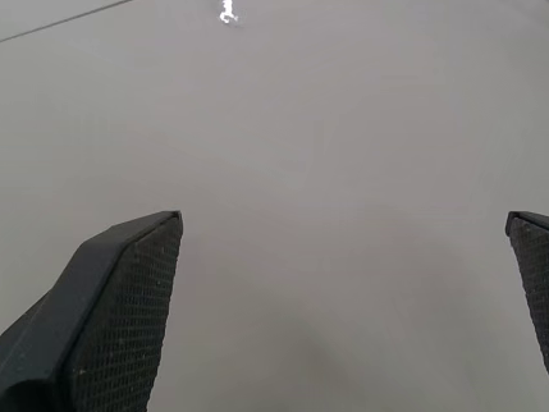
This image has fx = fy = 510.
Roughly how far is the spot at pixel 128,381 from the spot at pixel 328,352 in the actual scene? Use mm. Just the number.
55
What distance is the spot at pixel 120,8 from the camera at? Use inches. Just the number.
9.0
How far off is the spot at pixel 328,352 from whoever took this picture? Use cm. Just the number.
11.7
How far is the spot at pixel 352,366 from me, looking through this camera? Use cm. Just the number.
11.5
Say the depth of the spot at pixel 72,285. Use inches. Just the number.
2.7
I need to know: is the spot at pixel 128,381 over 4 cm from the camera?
yes
